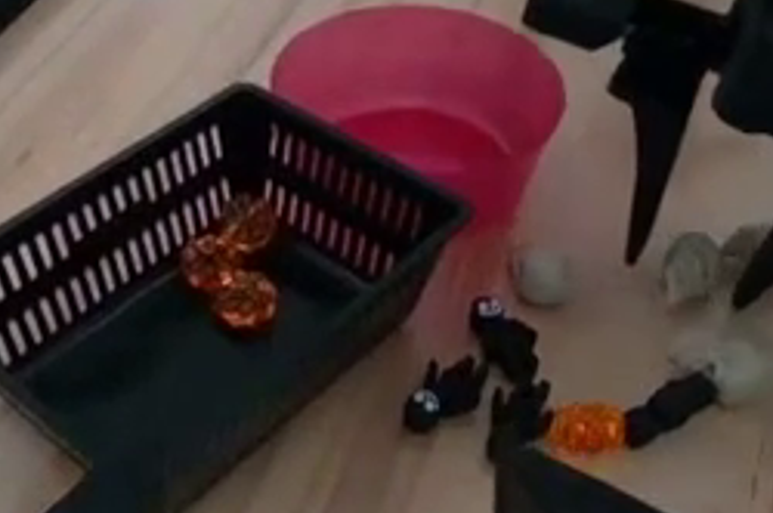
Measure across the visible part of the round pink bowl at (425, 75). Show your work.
Actual span ≈ 10.7 cm
Opposite edges: (331, 19), (539, 154)
Span in the image = √((539 - 331)² + (154 - 19)²) = 248 px
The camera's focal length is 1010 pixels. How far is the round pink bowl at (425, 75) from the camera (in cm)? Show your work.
Depth = focal length × actual span / span in the image = 1010 × 10.7 / 248 = 43.6 cm
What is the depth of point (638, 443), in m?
0.329
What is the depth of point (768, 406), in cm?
34.3
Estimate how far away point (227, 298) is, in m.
0.369
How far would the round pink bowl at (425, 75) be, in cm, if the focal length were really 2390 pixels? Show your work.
Depth = focal length × actual span / span in the image = 2390 × 10.7 / 248 = 103.1 cm
